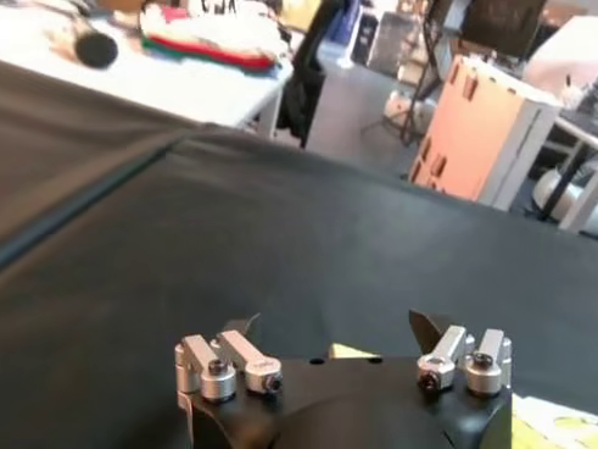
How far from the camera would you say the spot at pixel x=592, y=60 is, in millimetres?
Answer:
1984 mm or so.
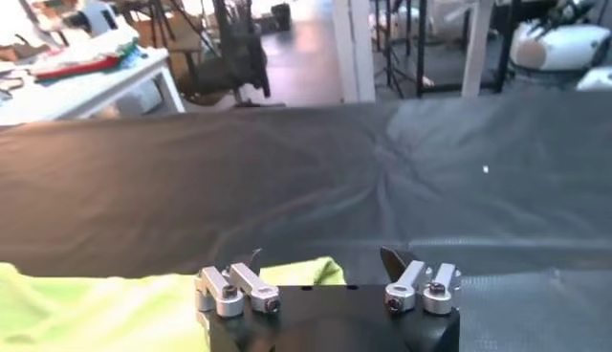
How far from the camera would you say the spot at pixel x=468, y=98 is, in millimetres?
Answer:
457 mm or so.
